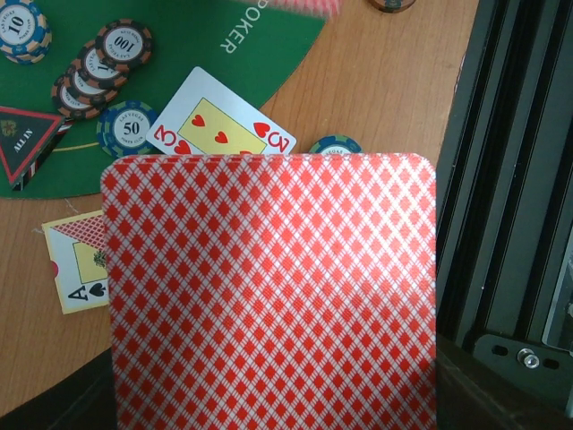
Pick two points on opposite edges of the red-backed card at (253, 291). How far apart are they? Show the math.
Actual span: about 6.5 cm
Endpoints: (110, 292), (434, 291)
Span in the image = sqrt((434 - 110)^2 + (292 - 291)^2) = 324 px
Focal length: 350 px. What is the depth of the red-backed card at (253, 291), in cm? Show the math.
Distance from the camera = focal length * actual span / span in the image = 350 * 6.5 / 324 = 7.0 cm
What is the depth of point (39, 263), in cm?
26.2
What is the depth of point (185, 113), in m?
0.25
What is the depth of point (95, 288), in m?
0.24
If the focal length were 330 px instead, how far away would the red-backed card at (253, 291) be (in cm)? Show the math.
Distance from the camera = focal length * actual span / span in the image = 330 * 6.5 / 324 = 6.6 cm
